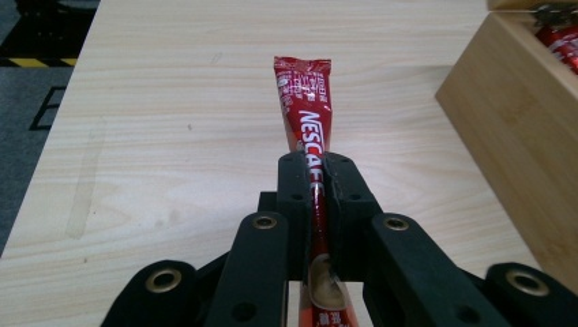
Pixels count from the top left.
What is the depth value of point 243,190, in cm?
It's about 18.4 centimeters away.
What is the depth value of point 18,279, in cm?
Approximately 14.4 centimeters.
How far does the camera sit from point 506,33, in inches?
The depth is 7.2 inches.
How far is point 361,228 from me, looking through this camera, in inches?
Roughly 3.0 inches.
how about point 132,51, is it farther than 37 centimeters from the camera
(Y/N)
N.
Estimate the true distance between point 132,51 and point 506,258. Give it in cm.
Close to 31.3 centimeters.
